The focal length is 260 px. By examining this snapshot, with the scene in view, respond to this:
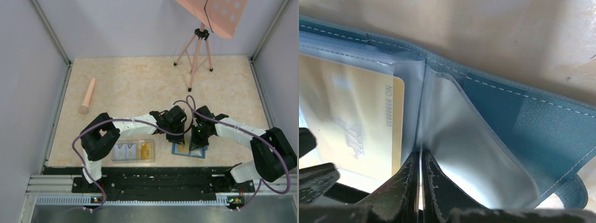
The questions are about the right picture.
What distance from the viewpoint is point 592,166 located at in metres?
0.120

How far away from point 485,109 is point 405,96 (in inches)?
1.34

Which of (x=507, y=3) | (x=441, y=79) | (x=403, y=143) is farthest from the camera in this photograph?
(x=403, y=143)

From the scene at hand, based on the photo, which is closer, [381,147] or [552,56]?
[552,56]

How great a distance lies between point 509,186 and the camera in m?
0.119

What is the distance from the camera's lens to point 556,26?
8.5 cm

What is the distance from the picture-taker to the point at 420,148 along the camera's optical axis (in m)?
0.130

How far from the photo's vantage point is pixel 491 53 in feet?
0.316

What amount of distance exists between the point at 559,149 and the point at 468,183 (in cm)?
4.6

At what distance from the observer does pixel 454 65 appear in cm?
10.1

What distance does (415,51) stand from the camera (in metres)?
0.102

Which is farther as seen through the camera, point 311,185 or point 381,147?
point 381,147

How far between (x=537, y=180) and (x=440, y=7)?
3.52 inches

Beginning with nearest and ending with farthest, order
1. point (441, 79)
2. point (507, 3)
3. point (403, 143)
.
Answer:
point (507, 3), point (441, 79), point (403, 143)

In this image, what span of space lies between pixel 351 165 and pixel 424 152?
0.051 m

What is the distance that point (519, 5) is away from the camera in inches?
3.28

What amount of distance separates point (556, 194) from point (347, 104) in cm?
11.0

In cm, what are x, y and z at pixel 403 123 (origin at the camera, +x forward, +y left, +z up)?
(11.7, 2.1, -0.5)

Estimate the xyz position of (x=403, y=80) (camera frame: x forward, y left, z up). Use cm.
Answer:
(10.3, 1.8, 1.2)

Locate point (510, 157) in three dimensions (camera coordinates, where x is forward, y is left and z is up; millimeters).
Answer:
(115, -27, -20)

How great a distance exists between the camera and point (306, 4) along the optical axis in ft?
0.341

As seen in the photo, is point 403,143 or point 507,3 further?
point 403,143

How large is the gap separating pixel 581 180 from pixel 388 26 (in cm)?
11.0
